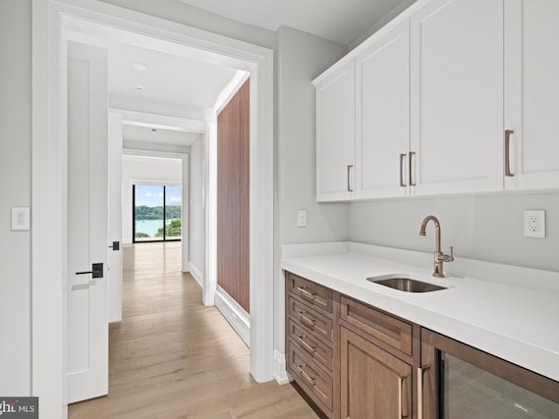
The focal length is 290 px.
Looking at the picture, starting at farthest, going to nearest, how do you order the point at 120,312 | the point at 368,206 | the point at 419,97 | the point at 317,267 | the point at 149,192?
the point at 149,192 > the point at 120,312 > the point at 368,206 > the point at 317,267 > the point at 419,97

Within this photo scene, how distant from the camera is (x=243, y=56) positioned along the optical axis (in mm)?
2140

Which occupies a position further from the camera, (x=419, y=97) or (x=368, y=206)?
(x=368, y=206)

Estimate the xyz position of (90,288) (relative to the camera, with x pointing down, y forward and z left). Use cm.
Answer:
(54, 204, 130)

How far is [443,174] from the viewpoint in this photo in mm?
1352

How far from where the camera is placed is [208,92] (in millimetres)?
3548

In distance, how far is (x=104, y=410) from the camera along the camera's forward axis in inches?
74.6

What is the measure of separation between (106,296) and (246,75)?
2.33 m

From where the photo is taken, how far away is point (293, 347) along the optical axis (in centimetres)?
207

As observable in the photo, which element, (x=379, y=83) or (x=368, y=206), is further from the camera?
(x=368, y=206)

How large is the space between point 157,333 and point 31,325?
1.67 meters

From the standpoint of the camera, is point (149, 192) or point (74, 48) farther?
point (149, 192)

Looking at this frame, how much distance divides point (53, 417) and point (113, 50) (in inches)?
108

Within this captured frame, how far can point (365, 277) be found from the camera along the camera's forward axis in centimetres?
156

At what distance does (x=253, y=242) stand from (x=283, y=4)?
5.51ft

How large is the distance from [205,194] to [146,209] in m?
8.38

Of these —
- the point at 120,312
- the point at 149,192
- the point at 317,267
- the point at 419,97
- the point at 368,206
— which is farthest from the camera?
the point at 149,192

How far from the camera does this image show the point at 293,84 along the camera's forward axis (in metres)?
2.22

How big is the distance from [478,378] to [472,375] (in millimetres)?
20

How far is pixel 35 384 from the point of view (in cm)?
153

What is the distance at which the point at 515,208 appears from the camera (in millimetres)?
1358

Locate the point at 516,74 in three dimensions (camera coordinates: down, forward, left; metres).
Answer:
(-0.50, 1.06, -0.88)

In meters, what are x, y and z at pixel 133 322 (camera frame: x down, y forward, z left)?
(1.29, 3.37, 1.67)
